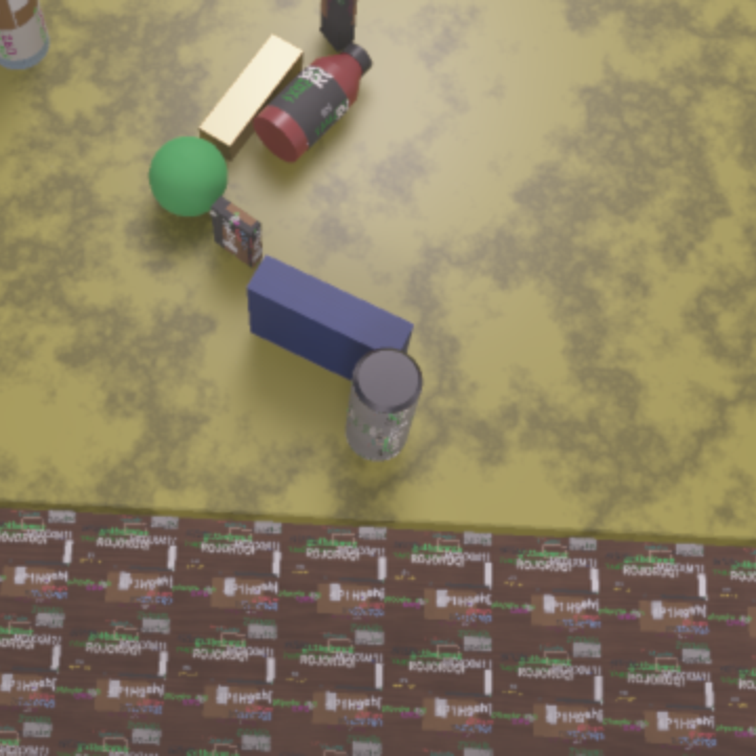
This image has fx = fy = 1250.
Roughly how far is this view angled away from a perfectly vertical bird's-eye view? 21°
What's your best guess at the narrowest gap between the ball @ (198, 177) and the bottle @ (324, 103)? 4.7 cm
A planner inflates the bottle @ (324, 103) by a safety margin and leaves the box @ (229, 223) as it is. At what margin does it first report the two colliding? 8.8 cm
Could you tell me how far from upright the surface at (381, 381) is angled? 90°
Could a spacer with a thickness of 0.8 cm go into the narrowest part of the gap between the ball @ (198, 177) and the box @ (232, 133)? yes
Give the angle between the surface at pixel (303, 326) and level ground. 89°
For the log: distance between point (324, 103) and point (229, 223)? 15.2 cm
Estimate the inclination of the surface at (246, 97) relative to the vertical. 89°
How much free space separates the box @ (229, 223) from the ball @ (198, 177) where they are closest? 1.3 cm
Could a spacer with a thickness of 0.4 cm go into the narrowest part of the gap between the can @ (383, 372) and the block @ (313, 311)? yes
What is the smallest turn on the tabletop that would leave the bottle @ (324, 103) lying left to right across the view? 50°
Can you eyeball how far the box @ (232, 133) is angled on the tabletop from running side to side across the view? 58°
